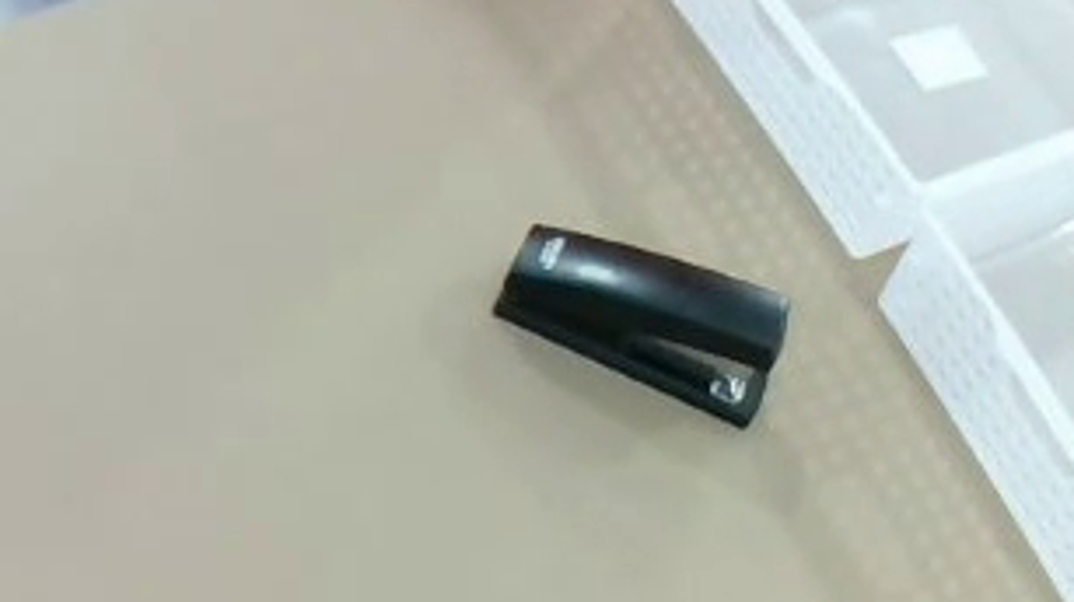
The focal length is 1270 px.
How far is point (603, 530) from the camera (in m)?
0.504
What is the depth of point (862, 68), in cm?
63.5
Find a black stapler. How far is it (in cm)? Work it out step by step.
Position in the image: (687, 330)
Edge pixels: (517, 253), (770, 365)
Size in pixels = sqrt((770 - 517)^2 + (365 - 253)^2) = 277 px
Physical size: about 11.0 cm
Distance = focal length * physical size / size in pixels = 1270 * 11.0 / 277 = 50.4 cm
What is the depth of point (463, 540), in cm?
49.2
